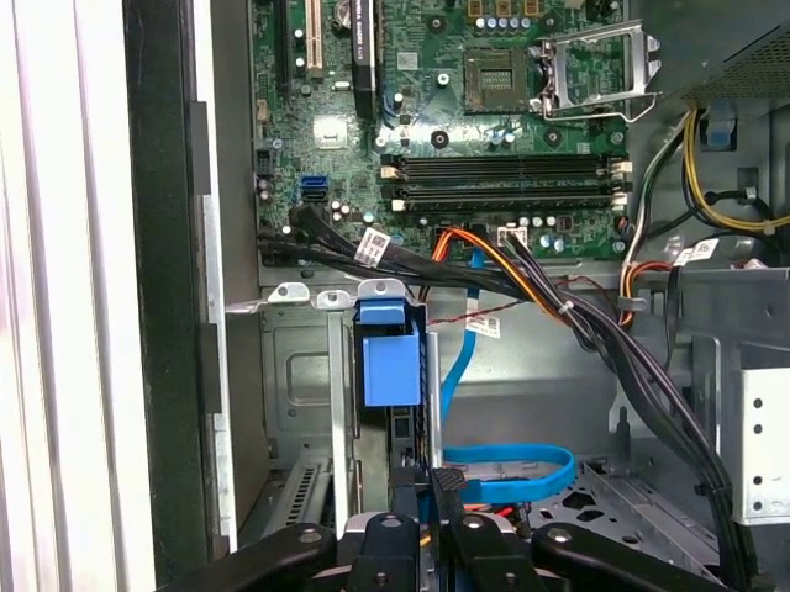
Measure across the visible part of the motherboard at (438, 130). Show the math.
True size ≈ 24.7 cm
Edges: (254, 130), (626, 130)
Apparent size = 626 − 254 = 372 px
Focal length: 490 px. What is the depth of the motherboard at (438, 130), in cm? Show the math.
Distance from the camera = focal length × true size ÷ apparent size = 490 × 24.7 ÷ 372 = 32.5 cm
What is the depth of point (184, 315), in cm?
16.5
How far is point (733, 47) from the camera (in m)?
0.238
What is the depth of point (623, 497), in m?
0.282
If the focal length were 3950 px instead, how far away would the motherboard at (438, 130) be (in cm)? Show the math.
Distance from the camera = focal length × true size ÷ apparent size = 3950 × 24.7 ÷ 372 = 262.3 cm
